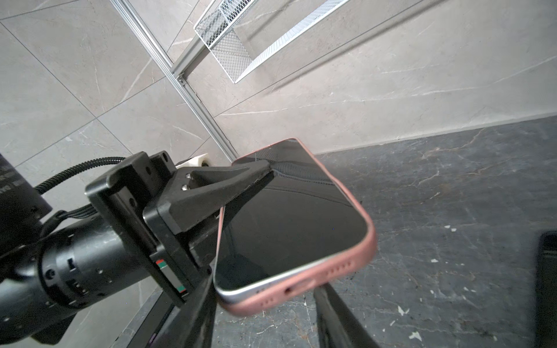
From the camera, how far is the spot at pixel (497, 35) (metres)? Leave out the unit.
0.299
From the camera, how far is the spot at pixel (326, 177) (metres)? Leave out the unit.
0.118
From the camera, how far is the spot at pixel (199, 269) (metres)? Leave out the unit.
0.129
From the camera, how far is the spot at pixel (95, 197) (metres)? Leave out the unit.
0.103
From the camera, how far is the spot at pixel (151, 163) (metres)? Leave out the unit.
0.145
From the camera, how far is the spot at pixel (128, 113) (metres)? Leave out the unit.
0.623
